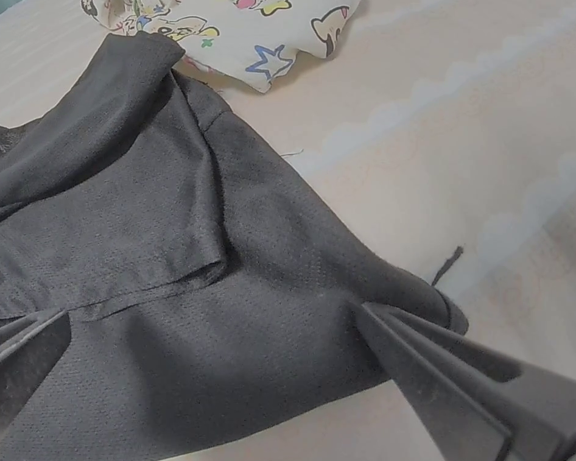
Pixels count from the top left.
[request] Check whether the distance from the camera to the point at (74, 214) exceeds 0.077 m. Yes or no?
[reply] Yes.
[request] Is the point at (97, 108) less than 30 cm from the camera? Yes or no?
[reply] Yes.
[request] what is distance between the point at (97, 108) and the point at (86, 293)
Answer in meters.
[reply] It's about 0.097 m.
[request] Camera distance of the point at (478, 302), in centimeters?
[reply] 11.0 cm, roughly.
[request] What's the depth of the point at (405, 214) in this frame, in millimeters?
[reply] That's 129 mm.
